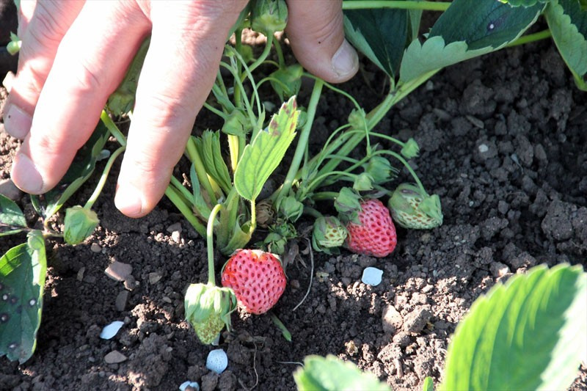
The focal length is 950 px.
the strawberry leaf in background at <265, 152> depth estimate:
30.7 cm
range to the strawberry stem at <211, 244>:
32.7 cm
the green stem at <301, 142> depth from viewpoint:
35.9 cm
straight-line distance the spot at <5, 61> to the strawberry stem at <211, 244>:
14.8 cm
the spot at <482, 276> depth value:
35.9 cm
